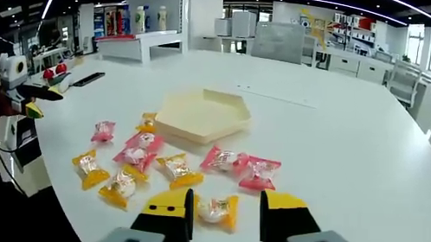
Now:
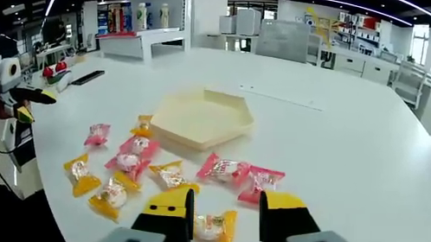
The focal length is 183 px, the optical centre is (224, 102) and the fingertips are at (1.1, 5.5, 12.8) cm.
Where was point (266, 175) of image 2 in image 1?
[264, 163]
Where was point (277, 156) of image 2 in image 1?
[274, 148]
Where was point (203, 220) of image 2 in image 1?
[209, 204]
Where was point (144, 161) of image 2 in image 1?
[151, 154]
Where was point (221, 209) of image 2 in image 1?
[224, 195]
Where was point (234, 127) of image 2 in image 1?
[233, 122]
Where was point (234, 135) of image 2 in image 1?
[234, 130]
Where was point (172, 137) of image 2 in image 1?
[175, 133]
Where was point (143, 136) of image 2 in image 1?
[148, 131]
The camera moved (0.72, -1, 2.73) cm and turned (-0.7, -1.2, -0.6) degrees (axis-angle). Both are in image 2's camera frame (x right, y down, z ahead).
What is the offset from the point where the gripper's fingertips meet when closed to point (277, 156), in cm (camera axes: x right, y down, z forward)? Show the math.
Match in image 1: (274, 148)
Lens distortion: small
Without the rotation = (274, 148) rotated by (0.7, 1.2, 0.6) degrees = (278, 146)
Parallax in y = 146 - 156 = -10 px
Pixels from centre = 146 - 102 = 44 px
Depth = (focal length * move down - pixels from centre * move ahead) / parallax = (183 * (-1) - 44 * 2.73) / (-10) = (-183 - 120.12) / (-10) = -303.12 / (-10) = 30.3 cm
Right of the camera ≈ 9.3 cm
Down from the camera ≈ 9.5 cm
Offset = (right, down, depth) - fingertips = (9.3, 9.5, 30.3) - (1.1, 5.5, 12.8) = (8.2, 4.0, 17.5) cm
Between the fingers? no
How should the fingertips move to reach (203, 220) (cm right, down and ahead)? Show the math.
Match in image 1: (209, 204)
Lens distortion: too large to triangulate
Estimated depth ≈ 16.7 cm
Right of the camera ≈ -2.3 cm
Down from the camera ≈ 12.8 cm
Offset = (right, down, depth) - fingertips = (-2.3, 12.8, 16.7) - (1.1, 5.5, 12.8) = (-3.4, 7.3, 3.9) cm
Between the fingers? no
